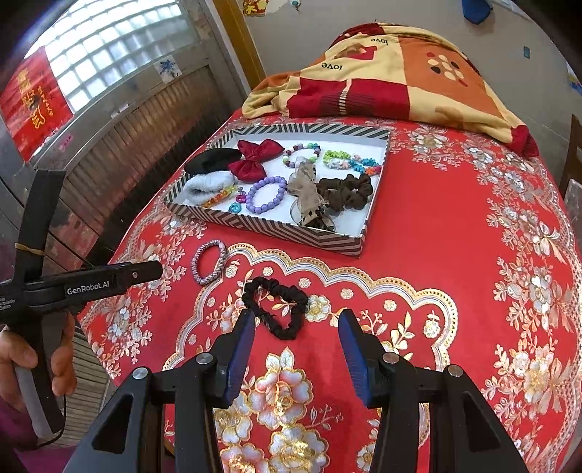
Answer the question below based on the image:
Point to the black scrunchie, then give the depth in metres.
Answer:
(276, 307), 0.226 metres

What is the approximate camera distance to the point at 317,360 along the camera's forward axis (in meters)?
0.188

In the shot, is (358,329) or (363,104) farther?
(363,104)

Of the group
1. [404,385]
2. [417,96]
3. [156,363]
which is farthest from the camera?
[417,96]

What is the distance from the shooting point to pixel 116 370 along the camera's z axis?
223mm

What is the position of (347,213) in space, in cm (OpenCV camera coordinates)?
(6.7, -5.3, 26.4)

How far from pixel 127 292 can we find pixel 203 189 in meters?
0.216

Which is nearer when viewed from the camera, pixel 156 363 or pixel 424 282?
pixel 424 282

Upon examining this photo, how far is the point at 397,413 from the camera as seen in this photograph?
0.162 feet

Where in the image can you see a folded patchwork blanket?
(393, 73)

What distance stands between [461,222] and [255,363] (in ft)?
0.936

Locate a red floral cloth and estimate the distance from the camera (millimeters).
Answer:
(455,226), 220 millimeters

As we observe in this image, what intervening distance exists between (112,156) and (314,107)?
508mm

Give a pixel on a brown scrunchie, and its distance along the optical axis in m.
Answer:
[346,191], 0.259 m

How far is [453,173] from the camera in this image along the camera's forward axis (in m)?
0.262

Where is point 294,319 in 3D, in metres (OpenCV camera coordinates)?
(0.001, 0.059, 0.207)

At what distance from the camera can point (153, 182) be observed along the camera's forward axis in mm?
527

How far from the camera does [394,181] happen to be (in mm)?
279

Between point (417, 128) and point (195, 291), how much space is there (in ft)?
1.588

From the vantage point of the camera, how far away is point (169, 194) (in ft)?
1.121

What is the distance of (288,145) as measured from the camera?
384 mm
